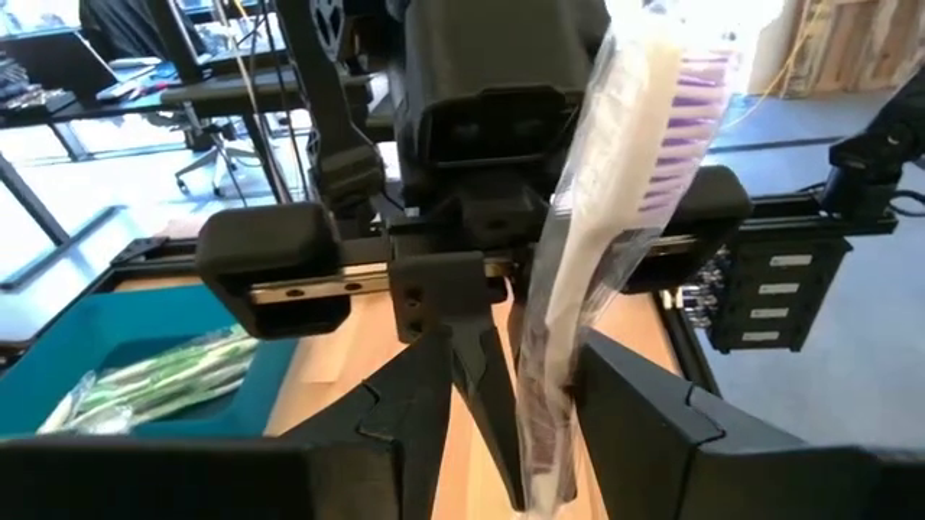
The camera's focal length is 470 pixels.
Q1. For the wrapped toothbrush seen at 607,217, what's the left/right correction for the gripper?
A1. Probably 15 mm to the right.

